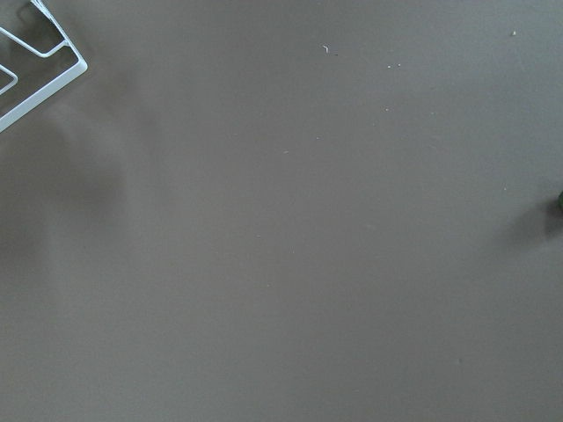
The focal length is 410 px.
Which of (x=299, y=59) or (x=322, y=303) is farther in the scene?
(x=299, y=59)

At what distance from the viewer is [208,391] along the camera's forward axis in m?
0.350

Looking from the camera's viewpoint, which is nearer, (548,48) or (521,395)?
(521,395)

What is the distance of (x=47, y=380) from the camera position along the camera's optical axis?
355mm

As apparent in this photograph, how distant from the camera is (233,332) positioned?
35.5 cm

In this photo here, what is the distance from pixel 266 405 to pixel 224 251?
136 millimetres

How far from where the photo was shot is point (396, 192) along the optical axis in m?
0.366

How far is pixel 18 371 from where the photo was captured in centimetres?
35.6

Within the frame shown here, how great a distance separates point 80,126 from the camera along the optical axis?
0.382 metres

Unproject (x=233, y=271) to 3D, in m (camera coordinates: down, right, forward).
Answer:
(0.051, -0.043, 0.362)

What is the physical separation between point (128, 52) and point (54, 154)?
118 millimetres

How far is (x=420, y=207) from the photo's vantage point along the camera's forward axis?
1.195 feet

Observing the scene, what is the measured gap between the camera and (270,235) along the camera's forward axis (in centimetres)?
36.5

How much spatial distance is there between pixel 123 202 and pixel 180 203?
5.2 centimetres

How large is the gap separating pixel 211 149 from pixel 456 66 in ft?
0.784

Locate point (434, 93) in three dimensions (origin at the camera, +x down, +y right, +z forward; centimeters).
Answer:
(-11.0, 14.0, 37.6)

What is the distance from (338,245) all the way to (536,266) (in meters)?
0.172

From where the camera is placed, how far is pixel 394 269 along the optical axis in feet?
1.175

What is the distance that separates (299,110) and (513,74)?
0.656 feet

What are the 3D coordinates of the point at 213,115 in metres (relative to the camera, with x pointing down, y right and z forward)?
(-0.091, -0.064, 0.379)

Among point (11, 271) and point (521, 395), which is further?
point (11, 271)
